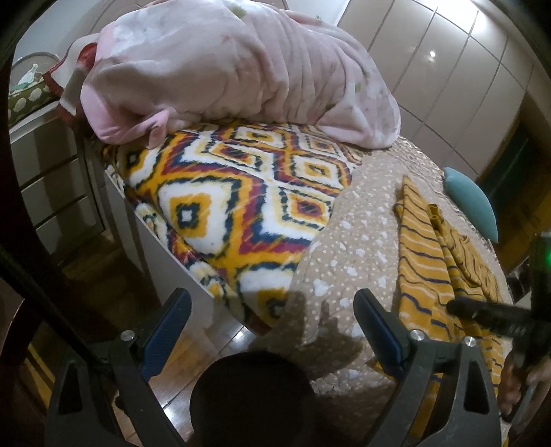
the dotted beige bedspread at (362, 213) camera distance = 28.1cm
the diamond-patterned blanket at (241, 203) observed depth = 20.2cm
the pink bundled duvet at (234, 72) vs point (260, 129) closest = the pink bundled duvet at (234, 72)
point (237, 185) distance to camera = 21.5cm
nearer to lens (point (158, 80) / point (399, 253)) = point (158, 80)
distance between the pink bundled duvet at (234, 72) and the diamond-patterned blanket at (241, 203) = 20.7cm
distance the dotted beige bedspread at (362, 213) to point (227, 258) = 19.8cm
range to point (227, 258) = 18.5cm
